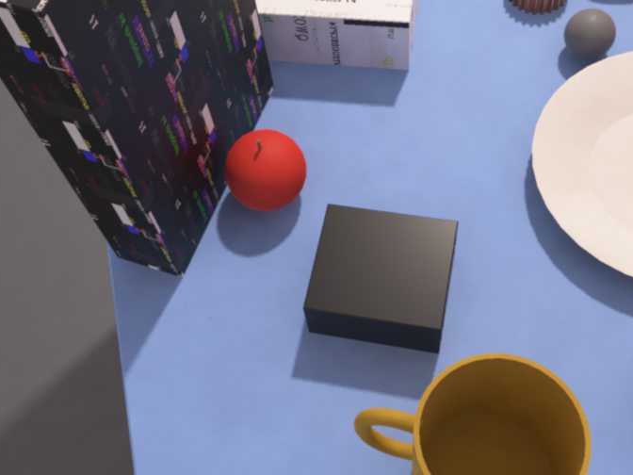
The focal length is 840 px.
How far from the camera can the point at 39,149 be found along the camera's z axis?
1861 mm

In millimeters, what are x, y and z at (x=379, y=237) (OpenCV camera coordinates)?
(43, 0, 579)

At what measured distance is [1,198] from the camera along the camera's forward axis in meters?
1.807

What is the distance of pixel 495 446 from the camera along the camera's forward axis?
0.544 m

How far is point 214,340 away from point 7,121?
148.8cm

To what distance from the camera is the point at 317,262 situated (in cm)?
57.4

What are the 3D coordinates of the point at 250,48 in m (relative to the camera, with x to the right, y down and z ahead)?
(-0.050, -0.142, 0.631)

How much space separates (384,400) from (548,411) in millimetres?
119

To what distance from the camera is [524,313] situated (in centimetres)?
59.0

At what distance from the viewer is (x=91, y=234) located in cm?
174.4

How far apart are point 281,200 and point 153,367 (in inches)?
5.93

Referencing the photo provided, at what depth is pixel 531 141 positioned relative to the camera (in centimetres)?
65.7

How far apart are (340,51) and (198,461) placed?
344 mm

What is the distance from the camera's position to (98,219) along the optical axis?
0.584m

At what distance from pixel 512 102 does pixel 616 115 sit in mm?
79

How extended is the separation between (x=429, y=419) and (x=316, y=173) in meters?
0.232

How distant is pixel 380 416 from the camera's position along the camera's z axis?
1.542 ft

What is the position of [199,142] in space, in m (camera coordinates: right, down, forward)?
(-0.082, -0.066, 0.589)
